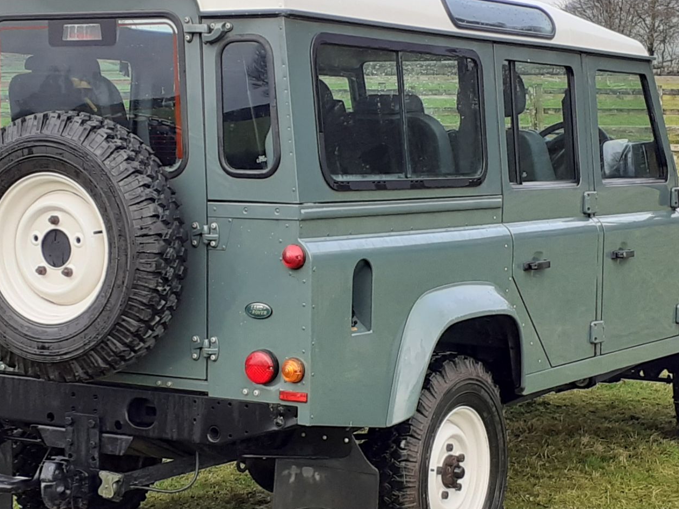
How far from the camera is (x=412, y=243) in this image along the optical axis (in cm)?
472

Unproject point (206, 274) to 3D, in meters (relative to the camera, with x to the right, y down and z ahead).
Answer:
(-0.47, 0.07, 4.41)

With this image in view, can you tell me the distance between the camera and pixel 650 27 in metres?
48.0

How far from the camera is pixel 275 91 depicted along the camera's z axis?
430 cm

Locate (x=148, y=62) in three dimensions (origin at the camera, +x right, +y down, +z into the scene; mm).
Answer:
(-688, -692, 4504)

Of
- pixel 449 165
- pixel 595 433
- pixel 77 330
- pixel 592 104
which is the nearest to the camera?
pixel 77 330

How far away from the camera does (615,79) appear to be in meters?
6.47

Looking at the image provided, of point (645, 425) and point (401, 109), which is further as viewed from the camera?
point (645, 425)

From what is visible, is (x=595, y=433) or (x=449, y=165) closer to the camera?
(x=449, y=165)

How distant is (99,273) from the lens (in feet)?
14.1

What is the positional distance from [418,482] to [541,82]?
210 cm

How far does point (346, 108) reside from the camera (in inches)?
181

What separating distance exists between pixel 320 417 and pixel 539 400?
447 cm

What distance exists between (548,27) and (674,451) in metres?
2.66

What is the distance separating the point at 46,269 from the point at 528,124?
2391 mm

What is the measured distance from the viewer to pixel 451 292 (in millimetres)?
4903

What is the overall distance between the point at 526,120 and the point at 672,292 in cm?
158

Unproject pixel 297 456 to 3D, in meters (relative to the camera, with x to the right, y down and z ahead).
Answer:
(-0.16, 0.75, 4.61)

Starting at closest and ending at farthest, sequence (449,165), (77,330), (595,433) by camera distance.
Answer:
(77,330)
(449,165)
(595,433)

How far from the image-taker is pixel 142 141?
451 centimetres

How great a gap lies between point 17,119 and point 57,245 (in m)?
0.61

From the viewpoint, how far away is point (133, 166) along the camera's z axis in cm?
421
